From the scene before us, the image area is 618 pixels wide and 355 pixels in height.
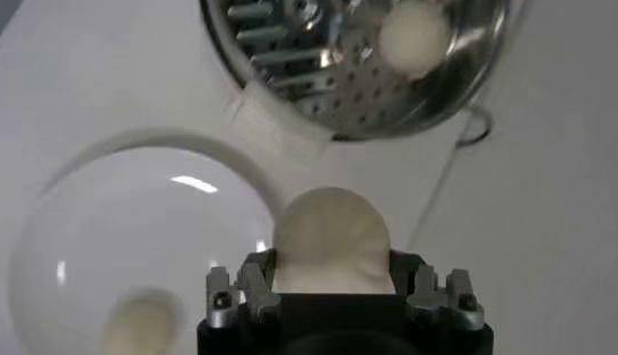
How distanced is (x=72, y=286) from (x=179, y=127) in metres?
0.23

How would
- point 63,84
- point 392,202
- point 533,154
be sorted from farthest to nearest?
point 533,154 → point 392,202 → point 63,84

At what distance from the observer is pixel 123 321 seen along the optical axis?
0.46 m

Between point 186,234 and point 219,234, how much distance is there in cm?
4.1

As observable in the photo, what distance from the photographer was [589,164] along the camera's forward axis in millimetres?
664

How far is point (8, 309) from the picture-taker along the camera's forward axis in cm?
41.9

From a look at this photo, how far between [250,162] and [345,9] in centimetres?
23.1

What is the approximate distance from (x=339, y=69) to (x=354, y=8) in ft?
0.21

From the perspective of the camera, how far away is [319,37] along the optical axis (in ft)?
1.21

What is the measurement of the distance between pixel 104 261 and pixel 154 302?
0.08 meters

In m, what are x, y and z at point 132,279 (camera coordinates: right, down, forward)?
(-0.221, 0.128, 0.467)

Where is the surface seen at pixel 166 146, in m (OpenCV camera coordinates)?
(-0.180, -0.039, 0.469)

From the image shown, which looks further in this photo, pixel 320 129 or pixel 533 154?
pixel 533 154

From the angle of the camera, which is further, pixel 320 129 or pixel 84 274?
pixel 84 274

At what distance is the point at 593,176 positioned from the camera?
66.9 centimetres

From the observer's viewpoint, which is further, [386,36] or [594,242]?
[594,242]

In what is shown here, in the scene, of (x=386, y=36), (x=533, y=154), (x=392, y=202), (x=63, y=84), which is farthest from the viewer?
(x=533, y=154)

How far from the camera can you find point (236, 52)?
34.9 cm

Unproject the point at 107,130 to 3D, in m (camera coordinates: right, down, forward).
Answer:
(-0.245, -0.057, 0.450)

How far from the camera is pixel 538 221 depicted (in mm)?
652

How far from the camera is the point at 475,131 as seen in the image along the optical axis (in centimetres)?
60.8

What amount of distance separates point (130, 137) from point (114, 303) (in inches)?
8.16

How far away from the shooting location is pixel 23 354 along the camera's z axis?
44.2cm
